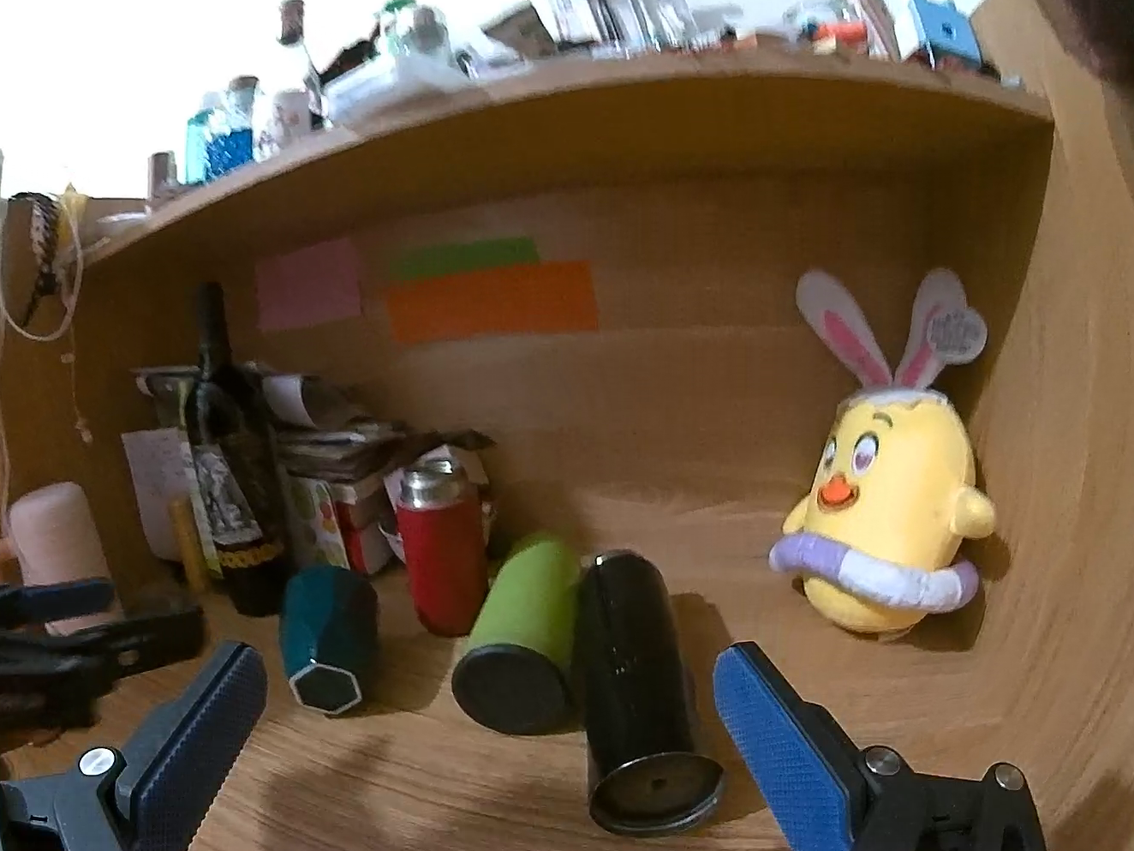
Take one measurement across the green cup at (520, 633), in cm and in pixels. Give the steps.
Actual span: about 5.9 cm
Edge pixels: (472, 631), (573, 636)
Span in the image = sqrt((573 - 472)^2 + (636 - 631)^2) = 101 px
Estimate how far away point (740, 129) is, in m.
0.237
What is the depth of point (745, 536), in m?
0.448
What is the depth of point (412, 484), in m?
0.370
